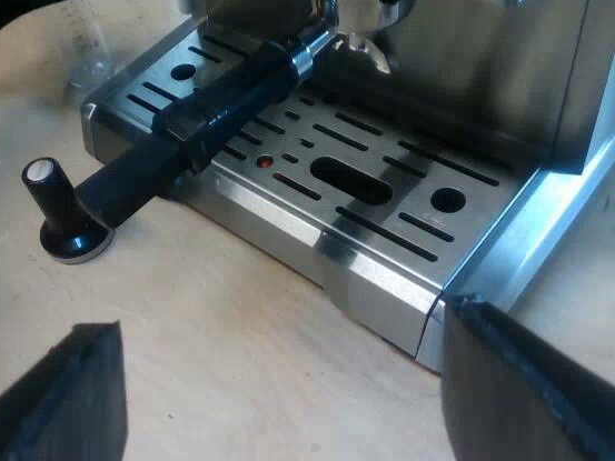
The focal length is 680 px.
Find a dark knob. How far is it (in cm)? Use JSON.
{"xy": [70, 233], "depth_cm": 46.3}
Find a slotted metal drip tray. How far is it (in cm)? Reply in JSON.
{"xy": [406, 202], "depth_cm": 38.7}
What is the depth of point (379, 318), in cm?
37.4
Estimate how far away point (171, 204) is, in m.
0.490
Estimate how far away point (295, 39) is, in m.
0.329
